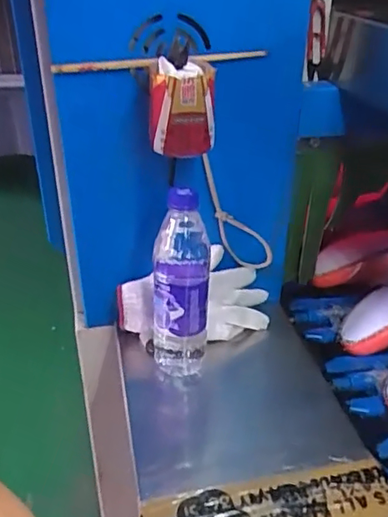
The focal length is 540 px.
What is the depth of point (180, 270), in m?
0.577
